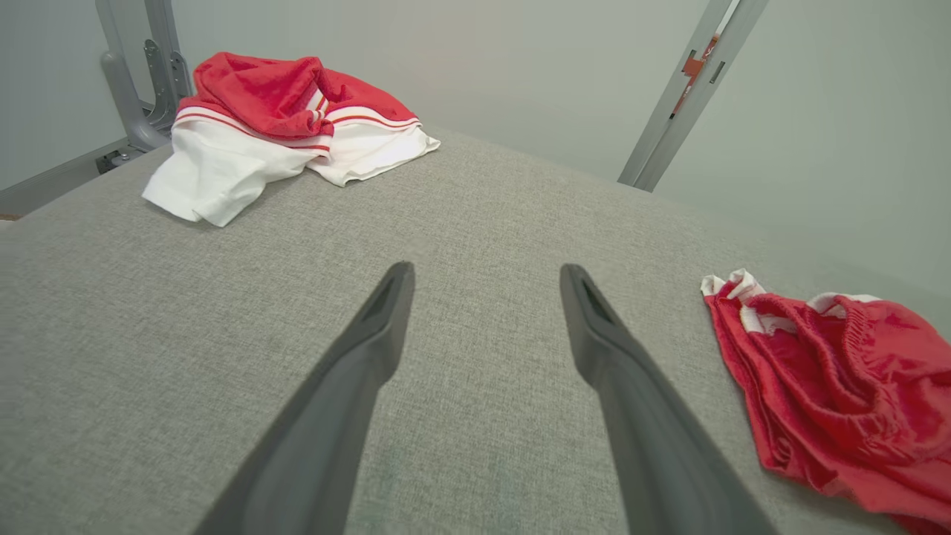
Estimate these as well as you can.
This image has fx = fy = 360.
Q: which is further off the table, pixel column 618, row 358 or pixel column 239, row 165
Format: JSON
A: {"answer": "pixel column 618, row 358"}
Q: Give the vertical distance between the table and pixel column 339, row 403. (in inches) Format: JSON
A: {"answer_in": 4.1}
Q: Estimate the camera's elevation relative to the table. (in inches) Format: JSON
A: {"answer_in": 6.7}
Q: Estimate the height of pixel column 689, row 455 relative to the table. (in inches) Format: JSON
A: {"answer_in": 4.7}
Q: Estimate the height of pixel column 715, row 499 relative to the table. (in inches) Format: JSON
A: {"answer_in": 4.7}
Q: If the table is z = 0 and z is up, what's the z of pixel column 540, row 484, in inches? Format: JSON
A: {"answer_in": 0.0}
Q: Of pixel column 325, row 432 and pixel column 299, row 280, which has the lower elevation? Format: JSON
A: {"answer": "pixel column 299, row 280"}
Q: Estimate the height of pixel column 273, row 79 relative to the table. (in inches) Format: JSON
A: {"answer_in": 1.3}
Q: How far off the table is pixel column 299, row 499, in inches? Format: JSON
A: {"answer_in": 4.1}
